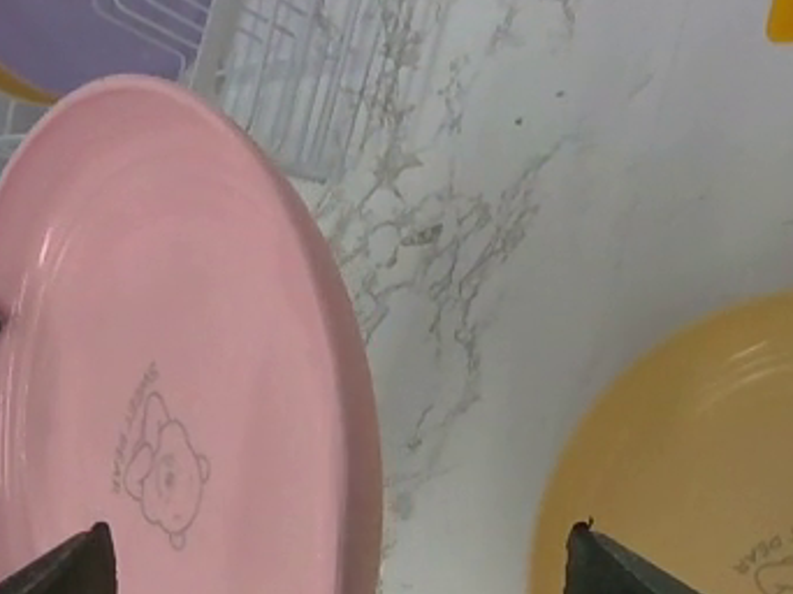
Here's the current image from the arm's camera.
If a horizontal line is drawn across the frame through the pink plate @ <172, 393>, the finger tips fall below it.
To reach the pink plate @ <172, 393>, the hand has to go left.
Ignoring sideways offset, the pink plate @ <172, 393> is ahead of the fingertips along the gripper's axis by 0.083 metres.
